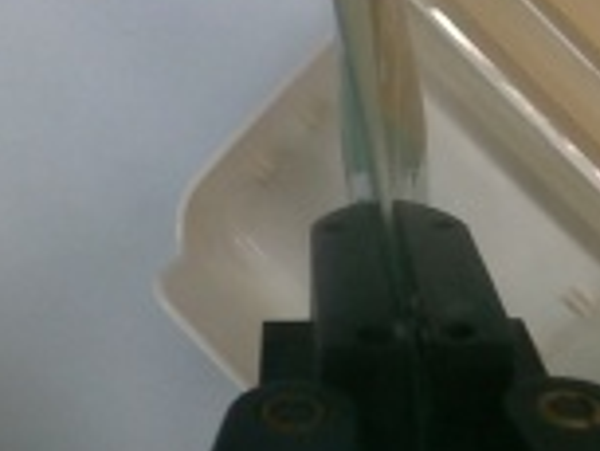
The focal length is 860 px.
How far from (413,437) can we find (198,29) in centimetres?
28.1

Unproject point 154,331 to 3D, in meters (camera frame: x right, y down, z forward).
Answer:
(-0.060, 0.044, 0.353)

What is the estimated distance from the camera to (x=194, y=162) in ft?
1.13

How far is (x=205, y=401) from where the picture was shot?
352 millimetres

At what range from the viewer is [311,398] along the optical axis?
7.6cm

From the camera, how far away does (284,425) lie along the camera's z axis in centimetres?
7.2

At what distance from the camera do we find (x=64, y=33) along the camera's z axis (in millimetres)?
347

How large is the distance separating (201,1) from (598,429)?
0.973ft

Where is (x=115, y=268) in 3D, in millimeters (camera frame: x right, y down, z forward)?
(-76, 18, 353)

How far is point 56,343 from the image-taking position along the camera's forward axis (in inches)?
14.12

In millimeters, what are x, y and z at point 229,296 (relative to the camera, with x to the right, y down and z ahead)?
(-25, 25, 304)

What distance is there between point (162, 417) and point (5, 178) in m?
0.12

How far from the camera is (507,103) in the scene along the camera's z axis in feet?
1.05

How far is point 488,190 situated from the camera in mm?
328

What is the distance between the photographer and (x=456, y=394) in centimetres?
8.2

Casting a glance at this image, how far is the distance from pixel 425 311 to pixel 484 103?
0.813 ft

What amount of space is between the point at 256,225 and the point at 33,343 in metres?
0.11

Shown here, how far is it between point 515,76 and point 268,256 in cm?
11.8
